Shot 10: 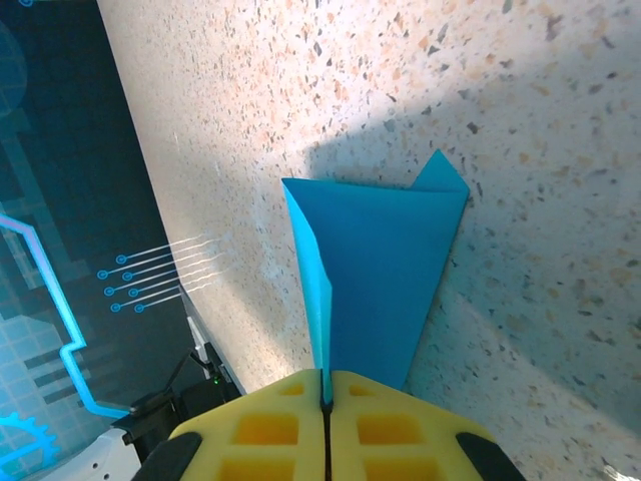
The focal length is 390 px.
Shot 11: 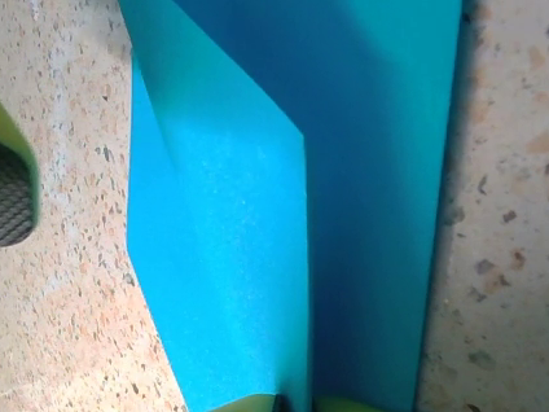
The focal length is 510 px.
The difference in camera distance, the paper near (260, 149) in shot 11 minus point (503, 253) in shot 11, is 2.6 cm.
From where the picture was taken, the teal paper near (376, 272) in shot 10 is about 10.9 cm away.
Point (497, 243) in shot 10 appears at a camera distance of 8.8 cm.
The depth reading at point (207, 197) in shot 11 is 10.8 cm.
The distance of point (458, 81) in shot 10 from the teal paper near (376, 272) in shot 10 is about 5.2 cm.
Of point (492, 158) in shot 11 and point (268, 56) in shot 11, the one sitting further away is point (268, 56) in shot 11.
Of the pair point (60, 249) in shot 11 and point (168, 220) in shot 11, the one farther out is point (60, 249) in shot 11.
